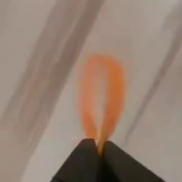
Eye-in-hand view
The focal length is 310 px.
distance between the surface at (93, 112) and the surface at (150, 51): 5cm.
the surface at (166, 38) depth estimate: 17cm.
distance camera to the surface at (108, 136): 18cm.
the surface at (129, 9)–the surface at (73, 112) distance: 6cm.
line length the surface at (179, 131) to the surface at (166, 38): 5cm.
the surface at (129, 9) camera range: 16cm.
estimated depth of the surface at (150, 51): 17cm.
